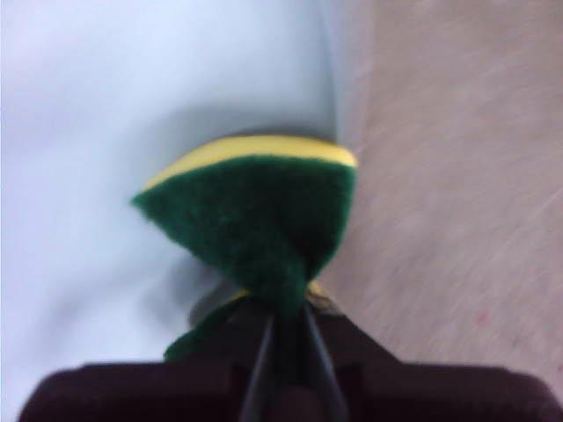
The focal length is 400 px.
In this photo, of the spot at (424, 275) and the cloth located at (255, 216), the more distant one is the spot at (424, 275).
The Euclidean distance from the cloth located at (255, 216) to the spot at (490, 148) measures 25.9 centimeters.
Measured from the camera, the farther of the spot at (354, 71) and the spot at (247, 178) is the spot at (354, 71).
